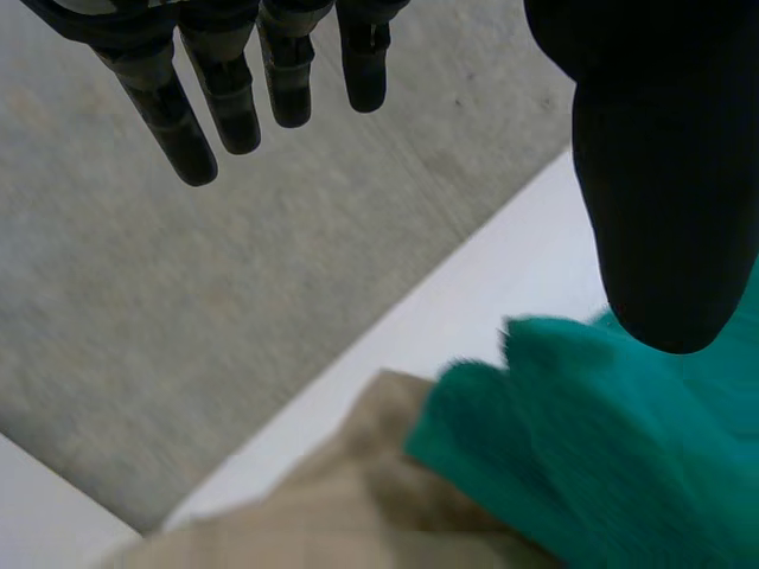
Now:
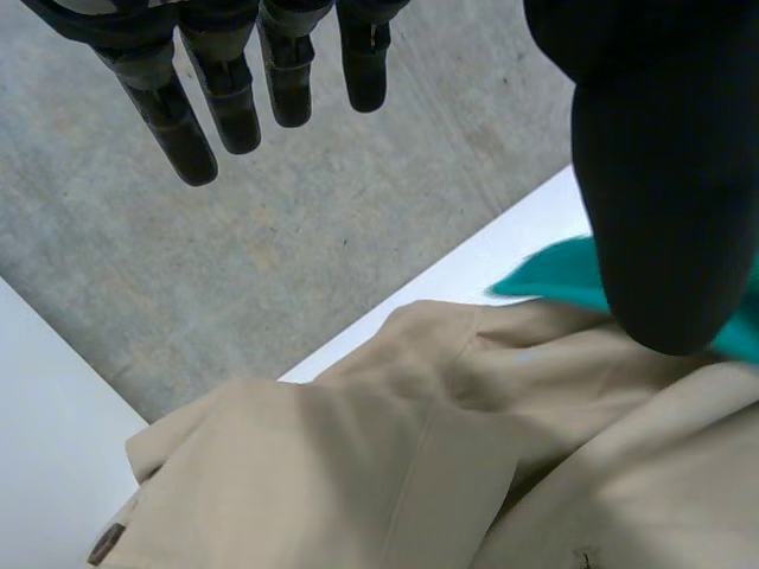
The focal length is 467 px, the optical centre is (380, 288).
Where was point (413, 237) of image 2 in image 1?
[380, 273]
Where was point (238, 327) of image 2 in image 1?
[201, 390]
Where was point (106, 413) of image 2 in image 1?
[55, 509]
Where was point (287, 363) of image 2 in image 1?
[259, 422]
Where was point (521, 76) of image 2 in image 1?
[473, 97]
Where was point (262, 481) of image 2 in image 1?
out of view
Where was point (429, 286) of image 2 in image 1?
[402, 323]
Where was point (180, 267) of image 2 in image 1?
[129, 333]
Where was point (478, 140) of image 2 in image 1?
[437, 165]
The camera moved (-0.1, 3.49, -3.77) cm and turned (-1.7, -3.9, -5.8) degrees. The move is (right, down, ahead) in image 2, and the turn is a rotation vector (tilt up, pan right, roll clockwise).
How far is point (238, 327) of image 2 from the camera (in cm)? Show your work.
Match in image 1: (201, 390)
Lens distortion: small
With the camera's turn undone = (201, 390) rotated by (1.7, 3.9, 5.8) degrees = (229, 357)
Disparity in y = 357 - 327 = 30 px
Pixels from centre = 357 - 288 = 69 px
Depth = (focal length * move down - pixels from centre * move ahead) / disparity = (467 * 3.49 - 69 * (-3.77)) / 30 = (1629.83 - (-260.13)) / 30 = 1889.96 / 30 = 63.0 cm
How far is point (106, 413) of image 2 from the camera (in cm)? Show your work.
Match in image 1: (55, 509)
Lens distortion: small
With the camera's turn undone = (55, 509) rotated by (1.7, 3.9, 5.8) degrees = (85, 453)
Disparity in y = 453 - 413 = 40 px
Pixels from centre = 453 - 288 = 165 px
Depth = (focal length * move down - pixels from centre * move ahead) / disparity = (467 * 3.49 - 165 * (-3.77)) / 40 = (1629.83 - (-622.05)) / 40 = 2251.88 / 40 = 56.3 cm
